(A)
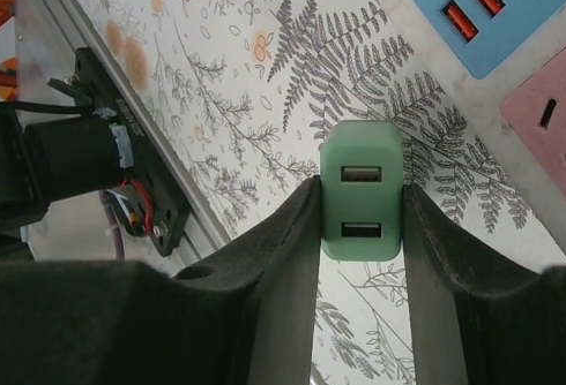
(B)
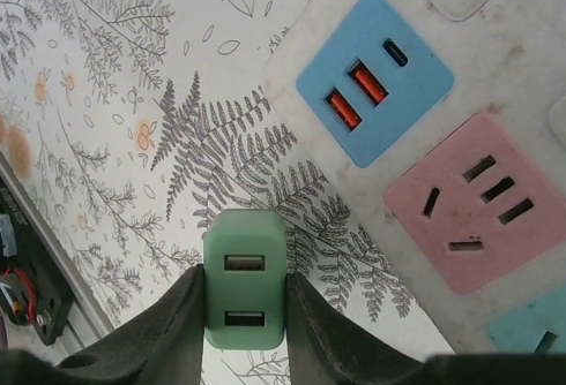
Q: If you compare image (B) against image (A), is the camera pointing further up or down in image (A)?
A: down
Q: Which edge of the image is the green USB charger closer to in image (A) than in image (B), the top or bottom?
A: top
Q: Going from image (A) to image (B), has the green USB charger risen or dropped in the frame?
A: dropped
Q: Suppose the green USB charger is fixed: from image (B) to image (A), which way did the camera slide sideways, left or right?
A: left
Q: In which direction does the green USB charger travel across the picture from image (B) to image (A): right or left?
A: right
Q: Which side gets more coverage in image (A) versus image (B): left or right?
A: left
